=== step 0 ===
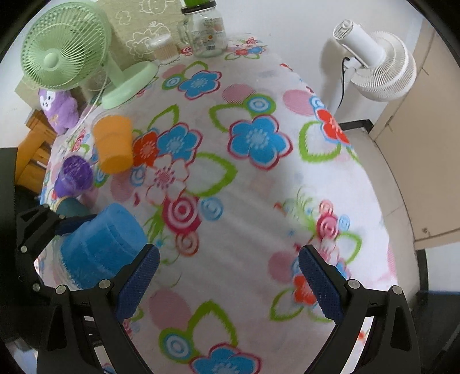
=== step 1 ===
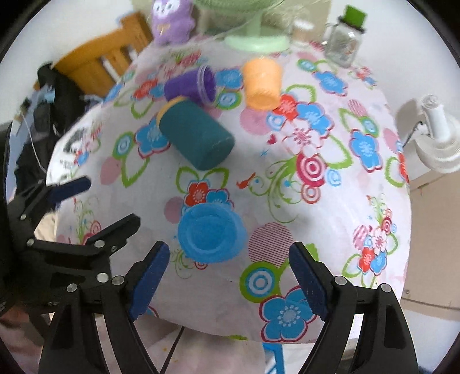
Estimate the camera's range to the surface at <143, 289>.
about 0.075 meters
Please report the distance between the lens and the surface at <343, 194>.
about 0.221 meters
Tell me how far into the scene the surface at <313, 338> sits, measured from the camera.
about 0.173 meters
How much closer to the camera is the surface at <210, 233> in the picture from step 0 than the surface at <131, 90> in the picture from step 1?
0.129 meters
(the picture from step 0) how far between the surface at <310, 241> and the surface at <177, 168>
about 0.184 meters
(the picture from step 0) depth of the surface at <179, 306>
about 0.168 meters
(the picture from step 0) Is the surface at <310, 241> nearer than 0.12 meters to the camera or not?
no
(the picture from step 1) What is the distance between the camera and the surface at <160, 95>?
about 0.300 meters
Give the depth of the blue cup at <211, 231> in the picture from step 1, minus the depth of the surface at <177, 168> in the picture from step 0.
-0.074 meters
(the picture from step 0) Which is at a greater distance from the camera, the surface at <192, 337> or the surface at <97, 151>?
the surface at <97, 151>
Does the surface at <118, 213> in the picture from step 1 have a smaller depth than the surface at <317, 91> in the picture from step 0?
yes
